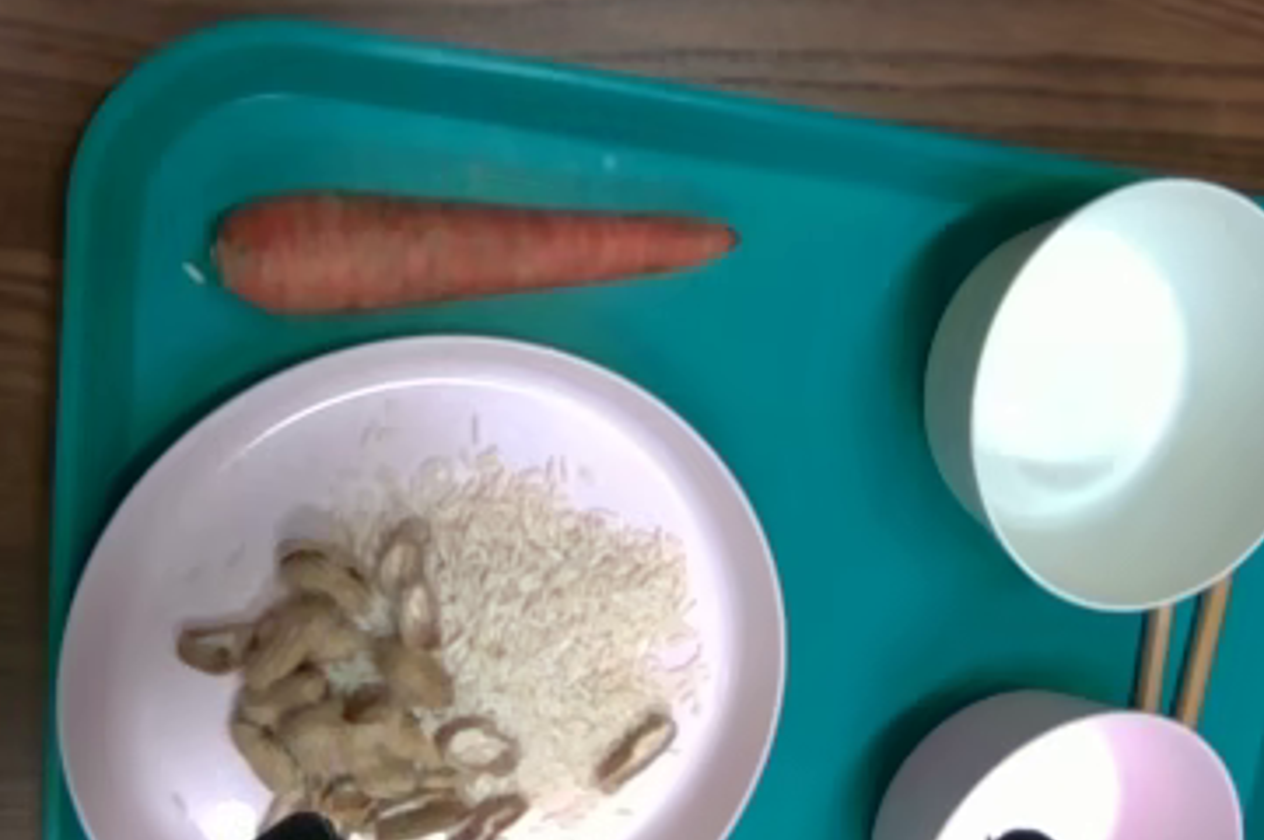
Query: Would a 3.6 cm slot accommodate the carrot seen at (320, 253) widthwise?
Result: yep
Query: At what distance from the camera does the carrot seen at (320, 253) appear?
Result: about 25.7 cm
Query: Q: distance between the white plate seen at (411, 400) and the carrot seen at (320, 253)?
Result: about 4.7 cm
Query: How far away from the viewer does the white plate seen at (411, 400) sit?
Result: about 28.9 cm
